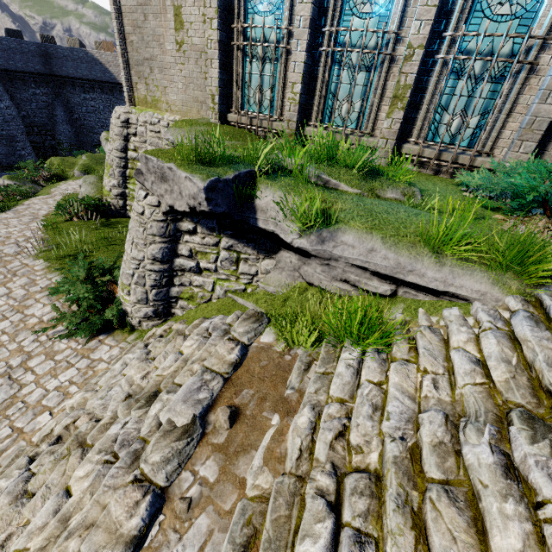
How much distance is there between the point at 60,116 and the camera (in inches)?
1231

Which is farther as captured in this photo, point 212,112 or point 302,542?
point 212,112

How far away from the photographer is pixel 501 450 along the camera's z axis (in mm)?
2467

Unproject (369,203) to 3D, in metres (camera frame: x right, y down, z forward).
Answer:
(1.72, -1.32, 5.07)

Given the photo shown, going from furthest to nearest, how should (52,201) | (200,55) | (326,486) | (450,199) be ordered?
1. (52,201)
2. (200,55)
3. (450,199)
4. (326,486)

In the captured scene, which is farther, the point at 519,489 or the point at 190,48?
the point at 190,48

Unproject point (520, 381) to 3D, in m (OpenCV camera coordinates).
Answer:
(2.57, 1.11, 2.90)

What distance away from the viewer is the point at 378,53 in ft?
23.0

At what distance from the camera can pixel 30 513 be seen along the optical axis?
11.0 ft

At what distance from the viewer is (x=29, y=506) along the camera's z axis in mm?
3389

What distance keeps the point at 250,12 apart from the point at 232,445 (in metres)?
11.1

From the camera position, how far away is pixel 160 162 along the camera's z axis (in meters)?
5.10

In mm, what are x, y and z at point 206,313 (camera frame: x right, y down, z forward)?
(-1686, 911, 6703)

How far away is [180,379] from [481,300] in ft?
15.5

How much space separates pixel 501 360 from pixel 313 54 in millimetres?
8827

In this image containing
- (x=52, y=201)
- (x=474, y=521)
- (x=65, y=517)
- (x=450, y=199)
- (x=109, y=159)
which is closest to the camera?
(x=474, y=521)

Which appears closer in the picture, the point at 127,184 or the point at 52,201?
the point at 127,184

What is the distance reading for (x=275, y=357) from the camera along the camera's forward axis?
461 centimetres

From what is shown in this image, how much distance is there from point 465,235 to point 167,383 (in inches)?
211

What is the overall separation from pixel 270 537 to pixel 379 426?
1541mm

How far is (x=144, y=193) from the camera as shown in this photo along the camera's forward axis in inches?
237

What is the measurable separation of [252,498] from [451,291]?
3783 millimetres

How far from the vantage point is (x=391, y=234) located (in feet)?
14.4
